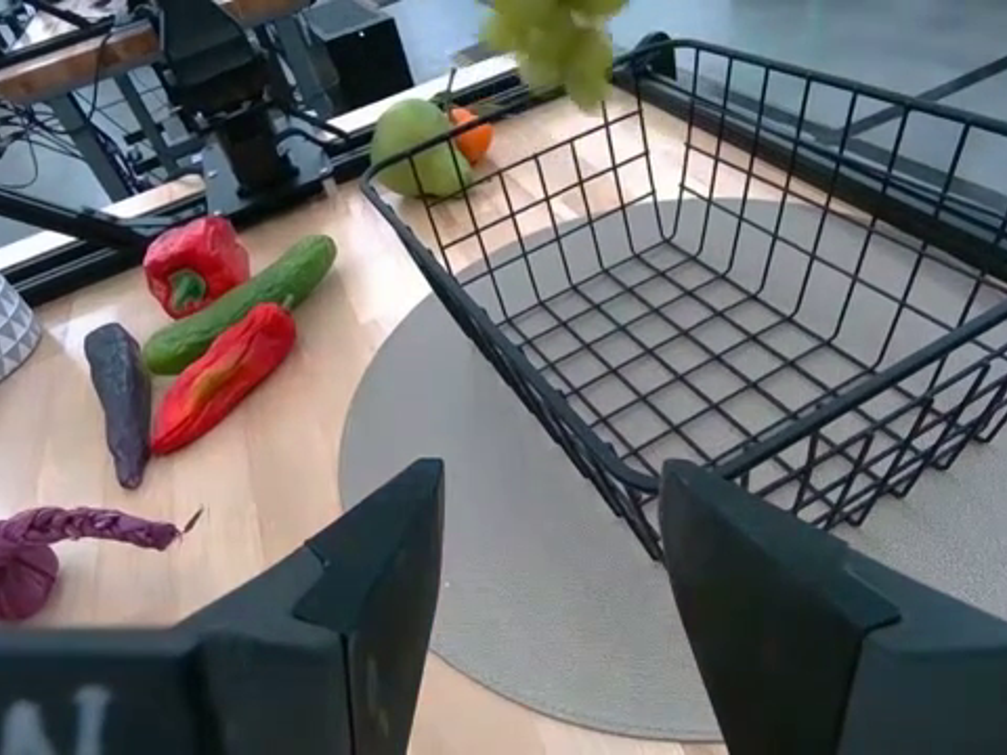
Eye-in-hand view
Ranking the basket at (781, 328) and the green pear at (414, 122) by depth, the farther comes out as the green pear.
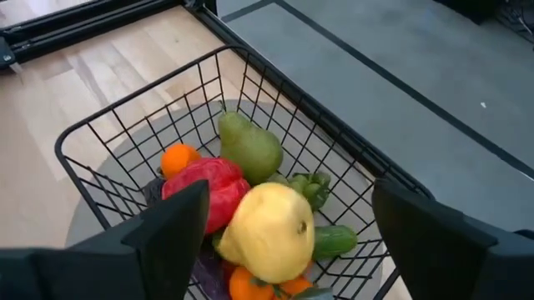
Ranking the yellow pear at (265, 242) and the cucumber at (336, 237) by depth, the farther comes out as the cucumber.
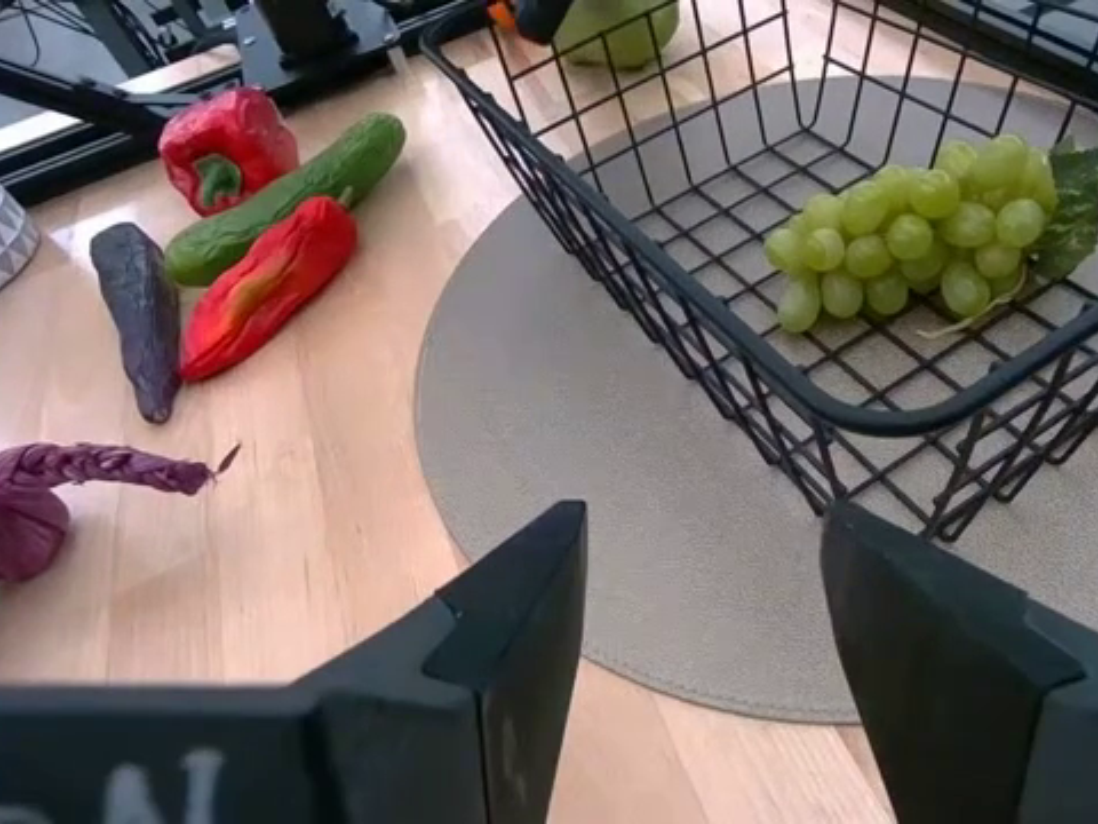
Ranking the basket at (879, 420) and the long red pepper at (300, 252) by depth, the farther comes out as the long red pepper.
